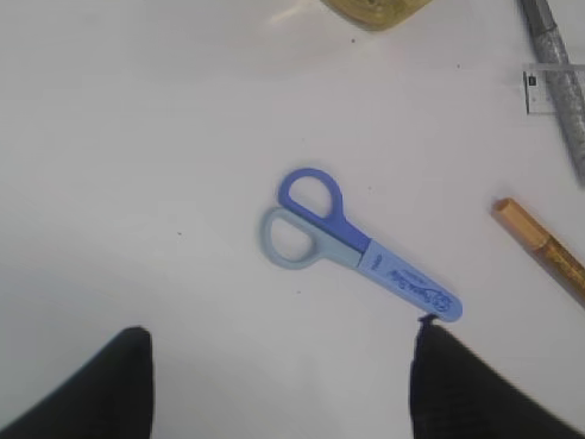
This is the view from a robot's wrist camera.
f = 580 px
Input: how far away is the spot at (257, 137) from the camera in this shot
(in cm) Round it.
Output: Roughly 29 centimeters.
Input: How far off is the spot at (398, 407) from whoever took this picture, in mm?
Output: Roughly 313 millimeters.
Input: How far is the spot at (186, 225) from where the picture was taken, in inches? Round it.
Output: Roughly 11 inches.
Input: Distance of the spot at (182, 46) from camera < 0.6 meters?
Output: Yep.
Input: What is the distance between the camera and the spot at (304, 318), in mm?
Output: Roughly 296 millimeters.
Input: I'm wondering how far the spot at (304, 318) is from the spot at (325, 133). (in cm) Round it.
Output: Roughly 10 centimeters.
